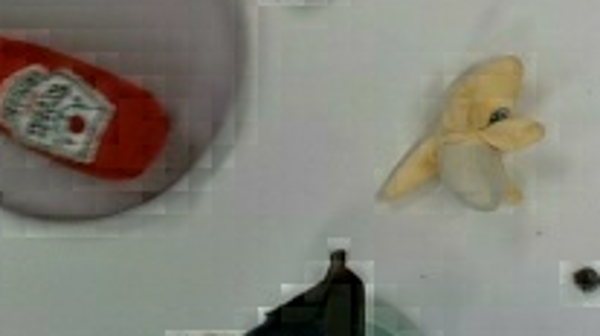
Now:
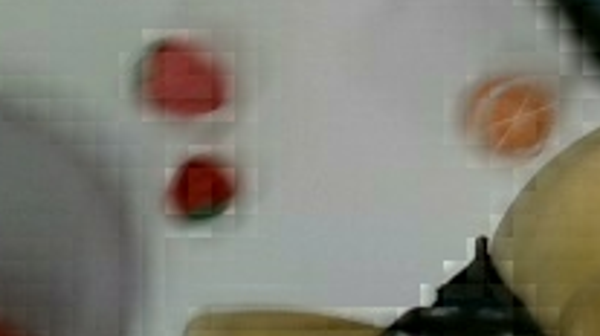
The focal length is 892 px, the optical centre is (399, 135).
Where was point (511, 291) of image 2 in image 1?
on the gripper
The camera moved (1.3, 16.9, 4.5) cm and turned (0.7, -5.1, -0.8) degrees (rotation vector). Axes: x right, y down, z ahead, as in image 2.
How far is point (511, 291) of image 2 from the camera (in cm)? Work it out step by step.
Match in image 1: it moves with the camera, so can't triangulate
Estimated depth ≈ 15.1 cm
